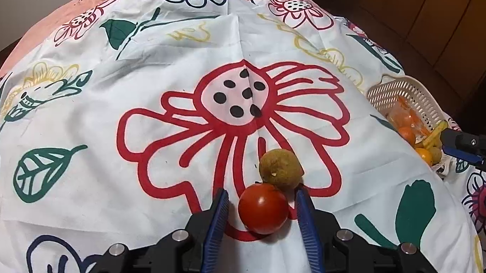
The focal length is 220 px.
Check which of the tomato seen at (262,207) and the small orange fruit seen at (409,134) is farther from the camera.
small orange fruit
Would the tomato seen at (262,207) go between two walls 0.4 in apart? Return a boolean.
false
